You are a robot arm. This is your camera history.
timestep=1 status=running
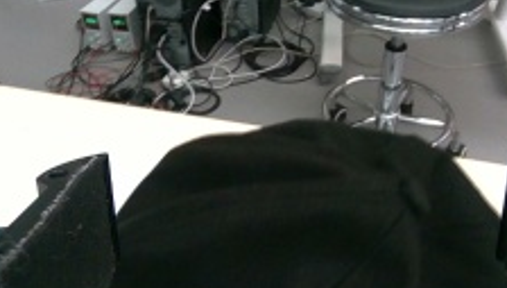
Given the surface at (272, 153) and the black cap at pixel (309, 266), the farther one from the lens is the surface at (272, 153).
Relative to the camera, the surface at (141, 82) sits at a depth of 159.5 centimeters.
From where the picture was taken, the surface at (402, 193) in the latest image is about 22.7 centimeters away.
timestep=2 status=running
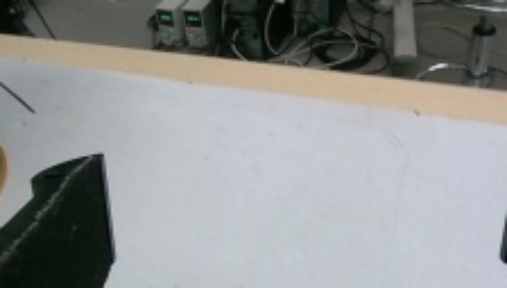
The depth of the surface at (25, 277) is 7.0 centimeters.
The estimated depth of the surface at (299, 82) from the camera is 44.0 centimeters.
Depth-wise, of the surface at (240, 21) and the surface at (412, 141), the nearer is the surface at (412, 141).
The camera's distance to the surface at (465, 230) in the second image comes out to 29.4 centimeters.
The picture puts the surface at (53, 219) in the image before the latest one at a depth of 7.7 centimeters.
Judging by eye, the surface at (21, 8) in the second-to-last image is 212.2 centimeters from the camera.
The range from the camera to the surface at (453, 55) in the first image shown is 172.3 centimeters.
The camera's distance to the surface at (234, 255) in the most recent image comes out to 29.8 centimeters.
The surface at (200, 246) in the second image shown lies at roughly 30.5 centimeters from the camera.
